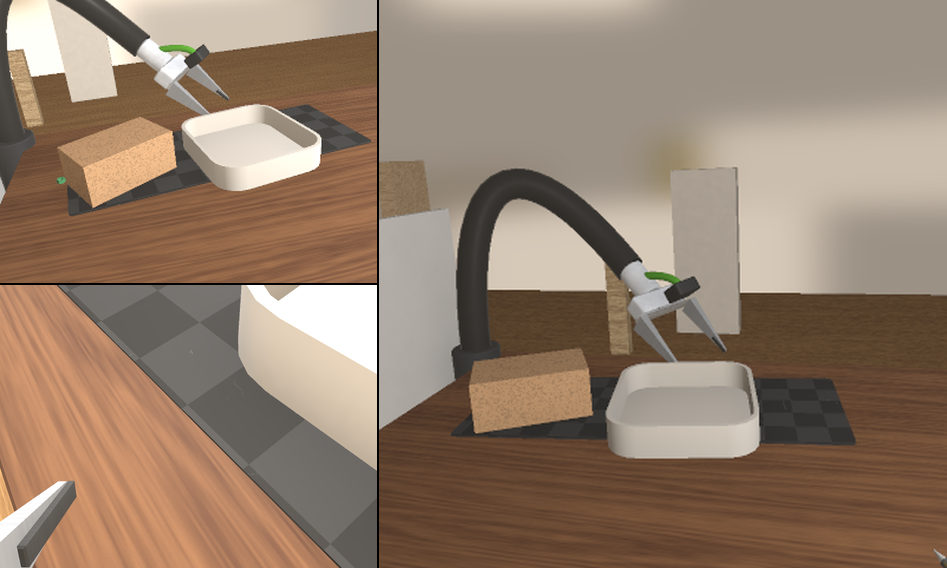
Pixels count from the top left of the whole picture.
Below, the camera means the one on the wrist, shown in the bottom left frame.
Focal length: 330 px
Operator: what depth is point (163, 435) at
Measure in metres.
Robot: 0.150 metres.
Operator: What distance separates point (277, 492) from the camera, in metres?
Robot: 0.130 metres.
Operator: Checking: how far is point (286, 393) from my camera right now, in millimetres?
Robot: 146 millimetres.
